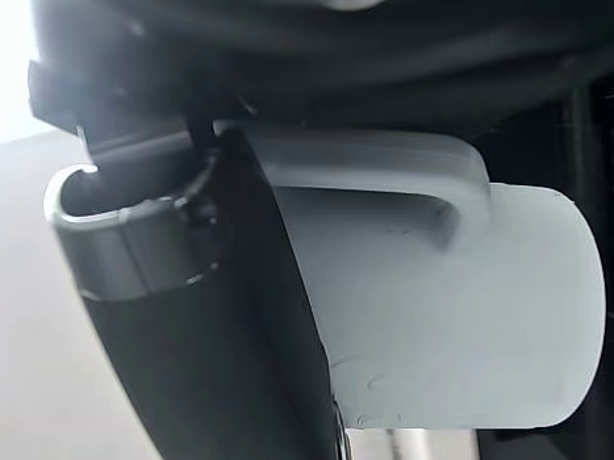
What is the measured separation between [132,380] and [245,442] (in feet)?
0.070

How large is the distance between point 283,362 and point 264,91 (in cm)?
4.1

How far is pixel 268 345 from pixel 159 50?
0.043m

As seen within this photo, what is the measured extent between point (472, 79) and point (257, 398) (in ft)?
0.185

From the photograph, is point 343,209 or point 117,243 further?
point 343,209

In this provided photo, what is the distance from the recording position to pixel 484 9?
0.046 m

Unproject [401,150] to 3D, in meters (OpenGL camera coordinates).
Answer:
(0.017, 0.014, -0.072)

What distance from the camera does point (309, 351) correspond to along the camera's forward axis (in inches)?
2.78

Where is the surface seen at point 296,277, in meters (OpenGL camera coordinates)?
(-0.002, -0.009, -0.071)

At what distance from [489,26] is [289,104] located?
0.085 feet

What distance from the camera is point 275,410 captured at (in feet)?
0.211

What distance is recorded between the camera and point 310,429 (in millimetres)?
69

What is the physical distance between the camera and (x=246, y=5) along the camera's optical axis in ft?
0.148

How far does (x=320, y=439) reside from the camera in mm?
71

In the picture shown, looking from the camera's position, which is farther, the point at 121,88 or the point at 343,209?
the point at 343,209

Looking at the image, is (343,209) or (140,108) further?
(343,209)

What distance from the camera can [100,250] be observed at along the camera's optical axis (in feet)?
0.176

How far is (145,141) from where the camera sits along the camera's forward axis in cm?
5.4

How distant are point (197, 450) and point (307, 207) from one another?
5.0 cm

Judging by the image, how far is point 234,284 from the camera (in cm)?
5.8

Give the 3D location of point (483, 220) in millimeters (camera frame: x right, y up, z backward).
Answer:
(38, 2, -86)
